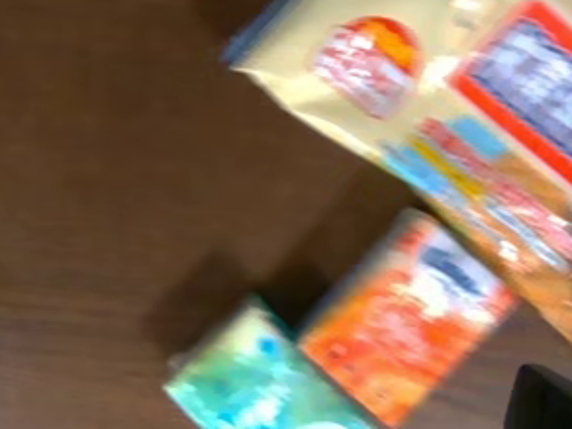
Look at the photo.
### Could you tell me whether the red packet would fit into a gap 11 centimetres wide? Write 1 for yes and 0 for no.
1

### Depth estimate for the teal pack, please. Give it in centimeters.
The depth is 25.8 centimetres.

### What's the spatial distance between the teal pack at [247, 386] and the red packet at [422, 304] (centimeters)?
Close to 7.7 centimetres.

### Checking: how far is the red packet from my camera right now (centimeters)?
Roughly 25.2 centimetres.

